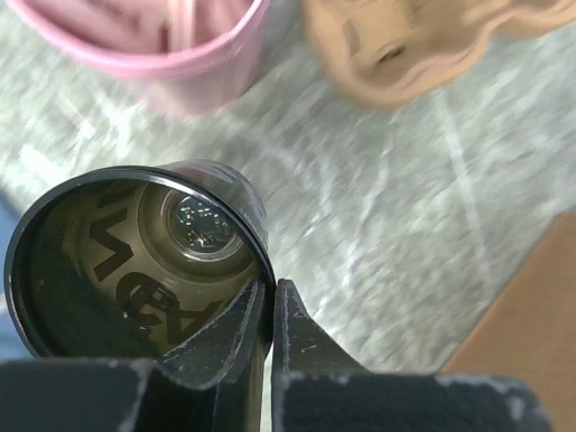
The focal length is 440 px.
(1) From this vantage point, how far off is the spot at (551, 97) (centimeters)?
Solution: 33.9 cm or so.
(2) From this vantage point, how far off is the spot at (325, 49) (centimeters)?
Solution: 25.5 cm or so.
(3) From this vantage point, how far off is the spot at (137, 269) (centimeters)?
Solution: 19.0 cm or so.
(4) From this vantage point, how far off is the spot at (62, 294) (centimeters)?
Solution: 16.5 cm or so.
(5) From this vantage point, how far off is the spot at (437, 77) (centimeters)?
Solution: 26.3 cm or so.
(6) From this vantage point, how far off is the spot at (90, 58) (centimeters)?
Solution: 16.3 cm or so.
